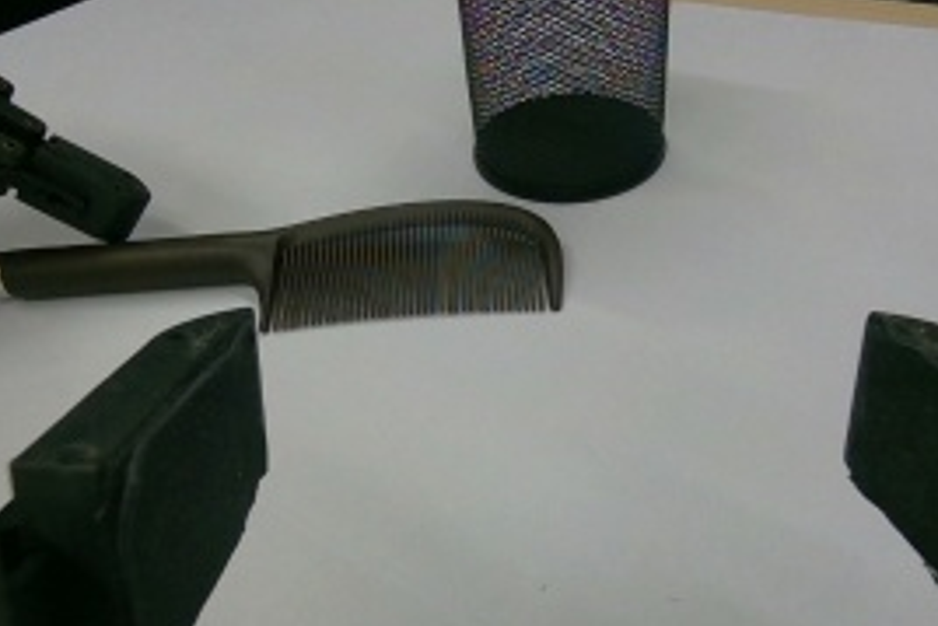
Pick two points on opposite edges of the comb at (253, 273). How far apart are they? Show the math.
True size ≈ 20.9 cm
Opposite edges: (3, 293), (557, 250)
Size in the image = √((557 − 3)² + (293 − 250)²) = 556 px
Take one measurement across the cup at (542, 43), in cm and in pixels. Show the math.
True size ≈ 7.5 cm
Opposite edges: (463, 43), (666, 43)
Size in the image = 666 − 463 = 203 px
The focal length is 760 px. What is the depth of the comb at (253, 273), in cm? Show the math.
Distance from the camera = focal length × true size ÷ size in the image = 760 × 20.9 ÷ 556 = 28.6 cm
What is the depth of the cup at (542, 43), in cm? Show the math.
Distance from the camera = focal length × true size ÷ size in the image = 760 × 7.5 ÷ 203 = 28.1 cm
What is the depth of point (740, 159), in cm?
32.0
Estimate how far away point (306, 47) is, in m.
0.455
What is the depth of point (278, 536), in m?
0.206
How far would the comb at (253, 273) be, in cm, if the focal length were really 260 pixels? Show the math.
Distance from the camera = focal length × true size ÷ size in the image = 260 × 20.9 ÷ 556 = 9.8 cm
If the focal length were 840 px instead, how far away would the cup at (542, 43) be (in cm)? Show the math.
Distance from the camera = focal length × true size ÷ size in the image = 840 × 7.5 ÷ 203 = 31.0 cm
